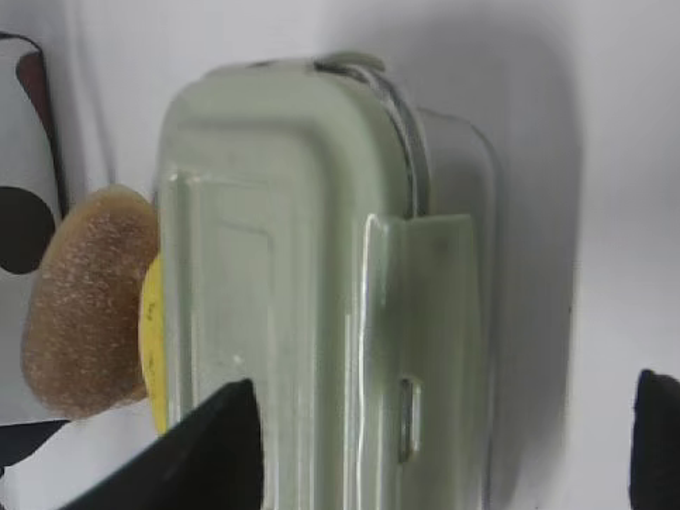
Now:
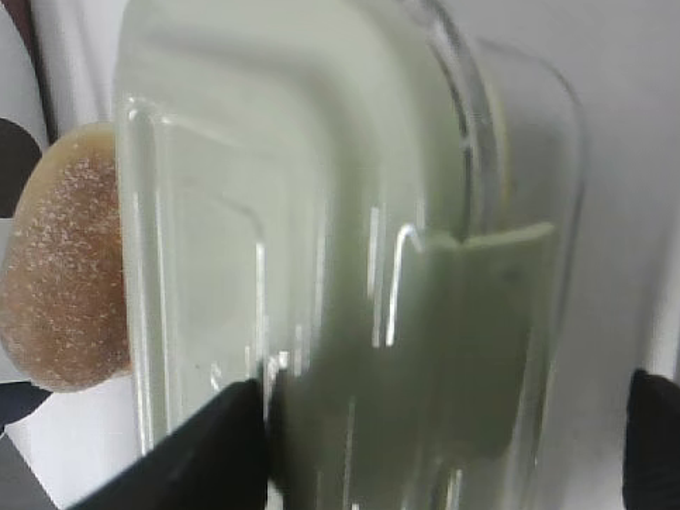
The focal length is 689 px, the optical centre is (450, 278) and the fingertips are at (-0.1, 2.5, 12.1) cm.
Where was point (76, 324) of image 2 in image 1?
[92, 353]
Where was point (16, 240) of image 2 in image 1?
[44, 282]
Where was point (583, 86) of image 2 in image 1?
[495, 132]
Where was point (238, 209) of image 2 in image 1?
[255, 231]
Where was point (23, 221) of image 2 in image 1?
[51, 266]
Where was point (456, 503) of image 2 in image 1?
[419, 417]
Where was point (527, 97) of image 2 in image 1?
[455, 145]
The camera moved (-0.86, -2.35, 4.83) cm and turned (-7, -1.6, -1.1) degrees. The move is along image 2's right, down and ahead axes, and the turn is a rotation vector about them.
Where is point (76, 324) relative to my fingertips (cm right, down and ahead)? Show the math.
Match in image 1: (92, 353)
Lens distortion: small
With the camera's turn undone = (92, 353) rotated by (7, 1.6, 1.1) degrees = (117, 262)
Shift in y = 262 − 324 = -62 px
Pixels from centre = 262 − 278 = -16 px
Depth = (focal length × move down − pixels from centre × move ahead) / shift = (689 × (-2.35) − (-16) × 4.83) / (-62) = (-1619.15 − (-77.28)) / (-62) = -1541.87 / (-62) = 24.9 cm
Right of the camera ≈ -13.4 cm
Down from the camera ≈ 1.7 cm
Offset = (right, down, depth) − fingertips = (-13.4, 1.7, 24.9) − (-0.1, 2.5, 12.1) = (-13.3, -0.8, 12.8) cm
Would the fingertips close on that exact spot? no
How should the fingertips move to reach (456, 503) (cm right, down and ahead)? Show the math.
Match in image 1: (419, 417)
Lens distortion: small
With the camera's turn undone = (419, 417) rotated by (7, 1.6, 1.1) degrees = (437, 331)
Shift in y = 331 − 503 = -172 px
Pixels from centre = 331 − 278 = 53 px
Depth = (focal length × move down − pixels from centre × move ahead) / shift = (689 × (-2.35) − 53 × 4.83) / (-172) = (-1619.15 − 255.99) / (-172) = -1875.14 / (-172) = 10.9 cm
Right of the camera = (x − centre x) × depth / focal length = (456 − 450) × 10.9 / 689 = 0.1 cm
Down from the camera = (y − centre y) × depth / focal length = (503 − 278) × 10.9 / 689 = 3.6 cm
Offset = (right, down, depth) − fingertips = (0.1, 3.6, 10.9) − (-0.1, 2.5, 12.1) = (0.2, 1.1, -1.2) cm
Would the fingertips close on that exact spot? yes
